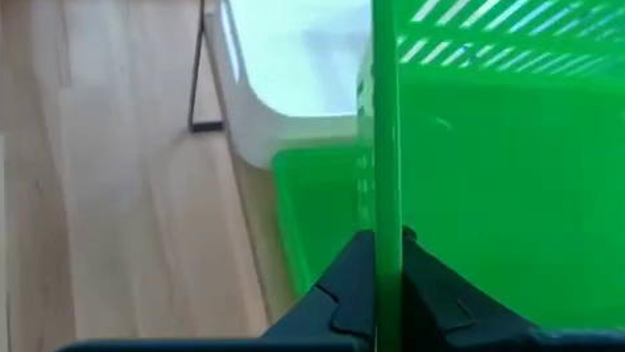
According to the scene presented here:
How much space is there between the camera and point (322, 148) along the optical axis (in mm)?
274

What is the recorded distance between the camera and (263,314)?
1.323 ft

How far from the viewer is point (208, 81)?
1.645 feet

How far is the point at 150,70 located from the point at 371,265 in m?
0.460

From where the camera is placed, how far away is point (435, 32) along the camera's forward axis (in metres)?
0.149

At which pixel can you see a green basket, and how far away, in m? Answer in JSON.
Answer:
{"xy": [542, 146], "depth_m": 0.185}

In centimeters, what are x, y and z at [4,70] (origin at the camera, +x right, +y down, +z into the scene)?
(-29.5, -10.1, 42.5)

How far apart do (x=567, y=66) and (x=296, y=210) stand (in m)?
0.160

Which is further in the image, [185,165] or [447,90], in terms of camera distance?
[185,165]

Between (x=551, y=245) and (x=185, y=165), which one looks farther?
(x=185, y=165)

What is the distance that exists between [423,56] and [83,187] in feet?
1.149

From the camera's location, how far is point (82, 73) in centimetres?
45.1

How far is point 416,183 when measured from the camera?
0.173m

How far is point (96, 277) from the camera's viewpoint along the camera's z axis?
373 millimetres

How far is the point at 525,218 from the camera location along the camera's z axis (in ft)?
0.595

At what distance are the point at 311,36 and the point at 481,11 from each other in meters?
0.260

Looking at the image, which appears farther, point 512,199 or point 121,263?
point 121,263

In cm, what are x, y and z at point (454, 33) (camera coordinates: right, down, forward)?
(5.1, -5.1, 15.0)
